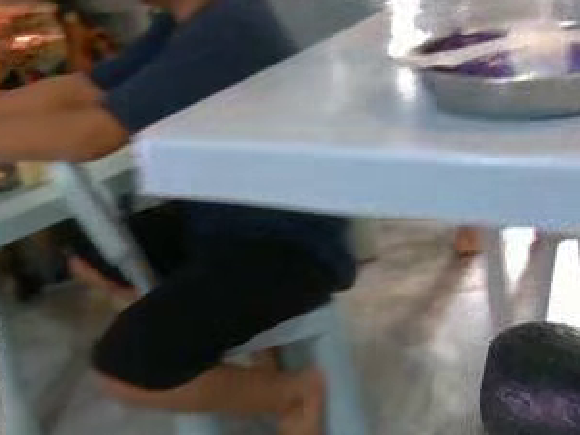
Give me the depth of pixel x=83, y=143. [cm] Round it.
around 99cm
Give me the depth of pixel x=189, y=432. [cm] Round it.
around 125cm
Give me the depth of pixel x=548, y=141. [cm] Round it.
around 48cm
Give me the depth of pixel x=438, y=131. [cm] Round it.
around 52cm
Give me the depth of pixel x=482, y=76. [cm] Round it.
around 52cm
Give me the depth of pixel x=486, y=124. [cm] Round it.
around 52cm
